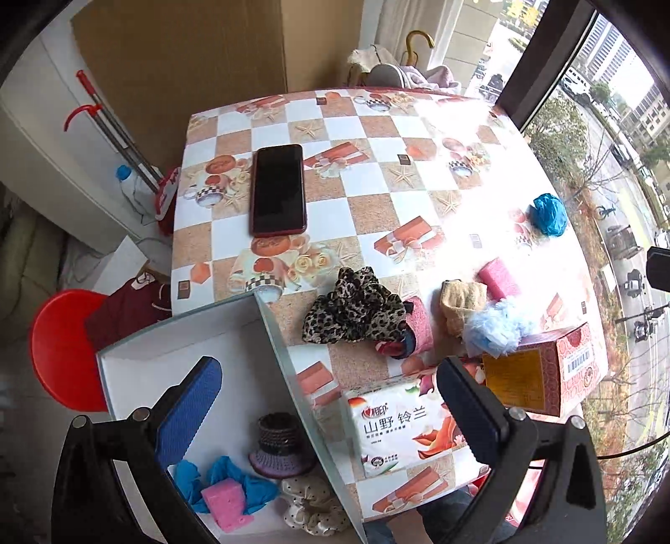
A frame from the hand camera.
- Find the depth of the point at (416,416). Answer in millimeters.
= 219
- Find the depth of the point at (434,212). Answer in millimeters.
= 358
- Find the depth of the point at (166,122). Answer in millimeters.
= 603
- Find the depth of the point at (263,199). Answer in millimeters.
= 340
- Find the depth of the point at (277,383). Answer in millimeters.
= 281
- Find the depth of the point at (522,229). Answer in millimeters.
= 363
